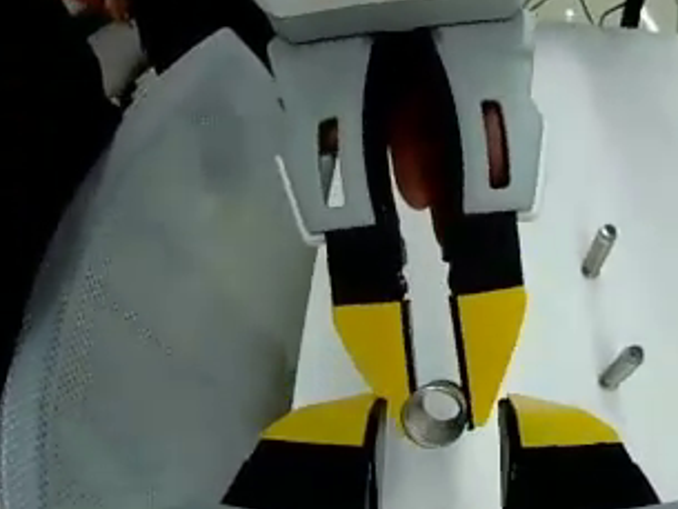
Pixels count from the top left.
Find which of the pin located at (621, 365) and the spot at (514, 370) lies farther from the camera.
The spot at (514, 370) sits farther back.
